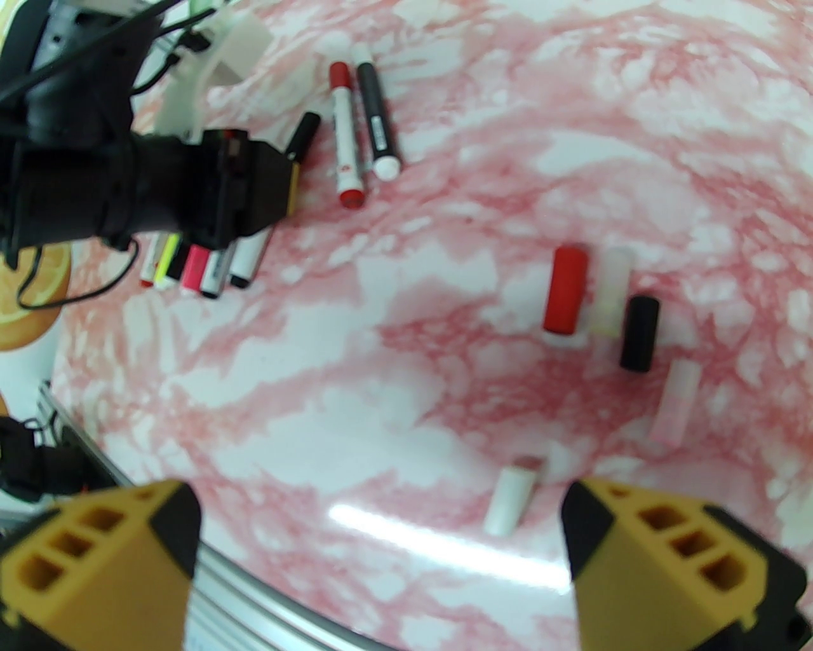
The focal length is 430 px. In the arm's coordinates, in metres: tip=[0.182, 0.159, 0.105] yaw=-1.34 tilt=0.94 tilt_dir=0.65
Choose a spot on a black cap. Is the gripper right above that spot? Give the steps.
Black cap: at (642, 308)
Where the gripper would land: (496, 484)
Offset right in the picture ≈ 0.072 m
Offset up in the picture ≈ 0.066 m
Picture right, in the arm's axes = (cos(yaw), sin(yaw)) = (cos(-1.34), sin(-1.34)) = (0.229, -0.973)
Picture up, in the arm's axes = (-sin(yaw), cos(yaw)) = (0.973, 0.229)
Move = offset right * picture right + offset up * picture up = 0.072 * (0.229, -0.973) + 0.066 * (0.973, 0.229) = (0.081, -0.055) m
Goal = tip + move = (0.182, 0.159) + (0.081, -0.055) = (0.263, 0.104) m
Length of the move = sqrt(0.081^2 + (-0.055)^2) = 0.098 m
Lined up (within 0.02 m)? 0.098 >= 0.02, so no
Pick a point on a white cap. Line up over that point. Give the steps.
White cap: at (515, 484)
Where the gripper would land: (496, 484)
Offset right in the picture ≈ 0.008 m
Offset up in the picture ≈ 0.000 m
Picture right, in the arm's axes = (cos(yaw), sin(yaw)) = (cos(-1.34), sin(-1.34)) = (0.229, -0.973)
Picture up, in the arm's axes = (-sin(yaw), cos(yaw)) = (0.973, 0.229)
Move = offset right * picture right + offset up * picture up = 0.008 * (0.229, -0.973) + 0.000 * (0.973, 0.229) = (0.002, -0.008) m
Goal = tip + move = (0.182, 0.159) + (0.002, -0.008) = (0.184, 0.151) m
Length of the move = sqrt(0.002^2 + (-0.008)^2) = 0.008 m
Lined up before the move (within 0.02 m)? 0.008 < 0.02, so yes
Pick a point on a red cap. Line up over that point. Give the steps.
Red cap: at (340, 73)
Where the gripper would land: (496, 484)
Offset right in the picture ≈ -0.085 m
Offset up in the picture ≈ 0.287 m
Picture right, in the arm's axes = (cos(yaw), sin(yaw)) = (cos(-1.34), sin(-1.34)) = (0.229, -0.973)
Picture up, in the arm's axes = (-sin(yaw), cos(yaw)) = (0.973, 0.229)
Move = offset right * picture right + offset up * picture up = -0.085 * (0.229, -0.973) + 0.287 * (0.973, 0.229) = (0.260, 0.148) m
Goal = tip + move = (0.182, 0.159) + (0.260, 0.148) = (0.442, 0.307) m
Length of the move = sqrt(0.260^2 + 0.148^2) = 0.299 m
Lined up before the move (within 0.02 m)? 0.299 >= 0.02, so no
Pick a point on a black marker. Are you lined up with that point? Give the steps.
Black marker: at (385, 157)
Where the gripper would land: (496, 484)
Offset right in the picture ≈ -0.046 m
Offset up in the picture ≈ 0.182 m
Picture right, in the arm's axes = (cos(yaw), sin(yaw)) = (cos(-1.34), sin(-1.34)) = (0.229, -0.973)
Picture up, in the arm's axes = (-sin(yaw), cos(yaw)) = (0.973, 0.229)
Move = offset right * picture right + offset up * picture up = -0.046 * (0.229, -0.973) + 0.182 * (0.973, 0.229) = (0.167, 0.086) m
Goal = tip + move = (0.182, 0.159) + (0.167, 0.086) = (0.349, 0.245) m
Length of the move = sqrt(0.167^2 + 0.086^2) = 0.188 m
Lined up (within 0.02 m)? 0.188 >= 0.02, so no
